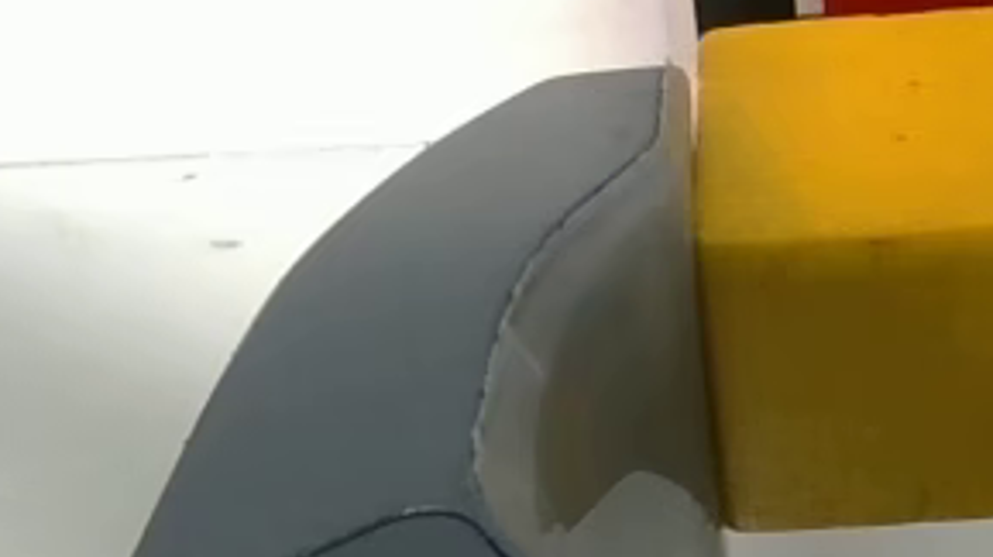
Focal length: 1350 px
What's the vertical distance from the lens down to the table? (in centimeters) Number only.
22.2
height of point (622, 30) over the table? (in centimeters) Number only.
0.0
